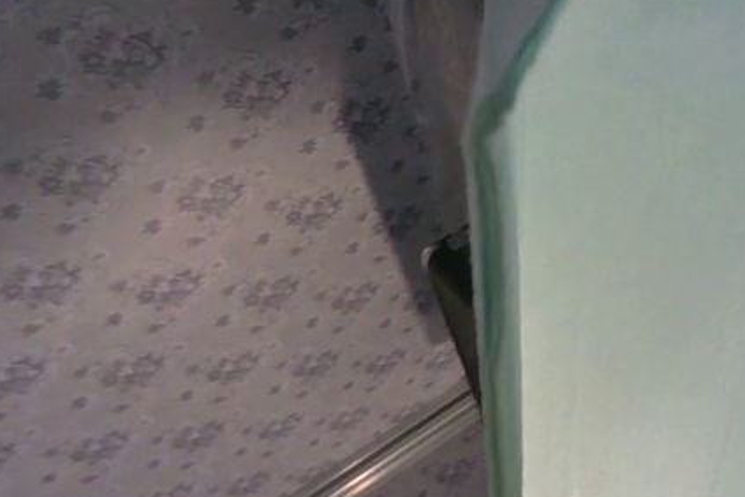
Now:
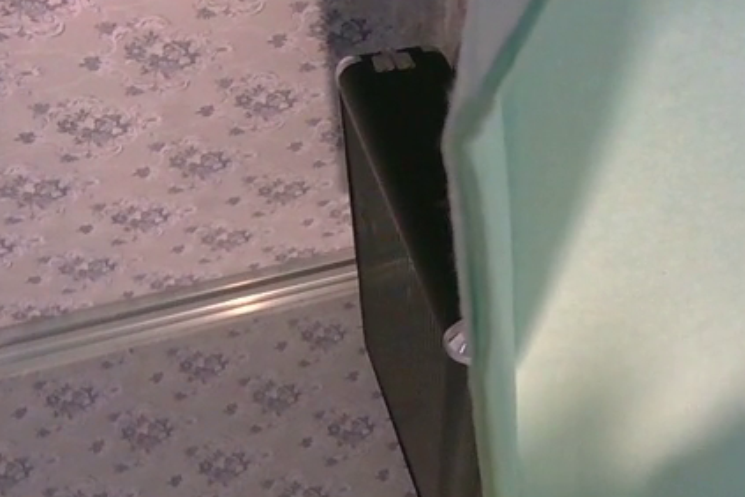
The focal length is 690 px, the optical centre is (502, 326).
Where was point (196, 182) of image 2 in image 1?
[316, 381]
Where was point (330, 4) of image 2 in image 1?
[384, 206]
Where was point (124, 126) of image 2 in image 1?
[254, 359]
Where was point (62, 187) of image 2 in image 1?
[218, 425]
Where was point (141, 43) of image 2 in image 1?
[255, 291]
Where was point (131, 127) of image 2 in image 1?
[260, 358]
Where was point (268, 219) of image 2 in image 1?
[379, 390]
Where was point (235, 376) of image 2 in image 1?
out of view
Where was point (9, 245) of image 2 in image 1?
[187, 487]
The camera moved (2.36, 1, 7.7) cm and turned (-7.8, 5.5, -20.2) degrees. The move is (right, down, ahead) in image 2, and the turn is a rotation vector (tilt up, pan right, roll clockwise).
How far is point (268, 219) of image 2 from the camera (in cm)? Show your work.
Same point in image 1: (379, 390)
Lens distortion: small
Corrected for the turn = (379, 390) rotated by (7.8, -5.5, 20.2) degrees = (312, 239)
Parallax in x = 312 - 268 = 44 px
Pixels from centre = 312 - 502 = -190 px
Depth = (focal length * move right - pixels from centre * move ahead) / parallax = (690 * 2.36 - (-190) * 7.7) / 44 = (1628.4 - (-1463)) / 44 = 3091.4 / 44 = 70.3 cm
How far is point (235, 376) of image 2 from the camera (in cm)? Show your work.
Same point in image 1: out of view, so can't triangulate
Depth by eye ~ 73.5 cm
